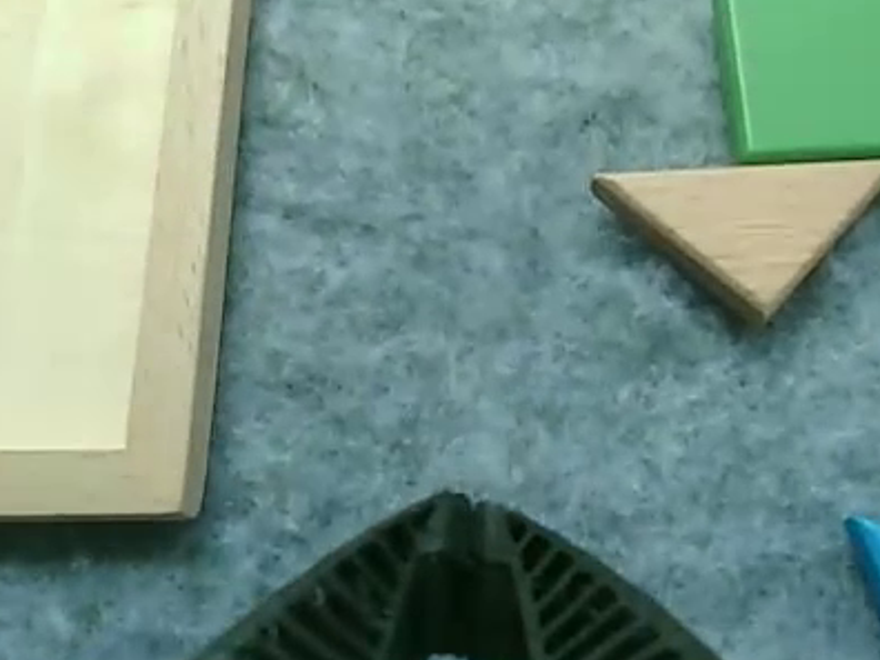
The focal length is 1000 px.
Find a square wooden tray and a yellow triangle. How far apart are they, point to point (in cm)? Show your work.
Square wooden tray: pixel (23, 12), depth ≈ 17.7 cm
Yellow triangle: pixel (743, 232), depth ≈ 15.3 cm
Difference across the image ≈ 12.9 cm
Depth difference = 17.7 − 15.3 = 2.4 cm
Distance = √(difference across the image² + depth difference²) = √(12.9² + 2.4²) = 13.1 cm
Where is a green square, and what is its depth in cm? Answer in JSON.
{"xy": [836, 72], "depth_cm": 16.0}
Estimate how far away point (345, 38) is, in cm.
17.6
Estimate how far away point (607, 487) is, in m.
0.15
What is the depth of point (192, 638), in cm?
14.7
